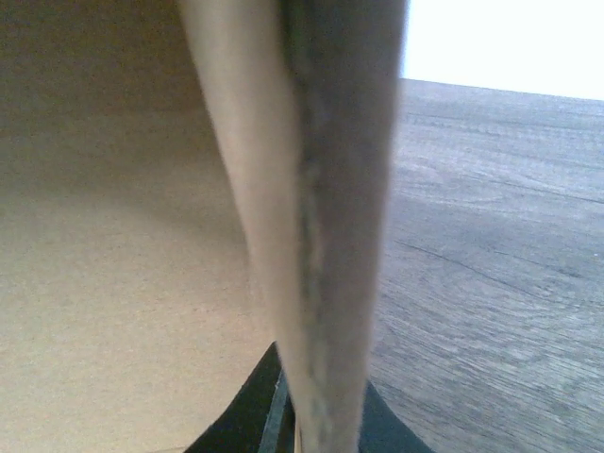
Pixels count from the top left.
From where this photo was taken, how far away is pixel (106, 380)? ~6.6 inches.
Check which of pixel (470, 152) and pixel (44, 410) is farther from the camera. Pixel (470, 152).
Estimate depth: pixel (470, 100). ~14.4 inches.
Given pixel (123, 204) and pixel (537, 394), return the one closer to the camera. Pixel (537, 394).
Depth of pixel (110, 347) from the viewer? ~7.1 inches.
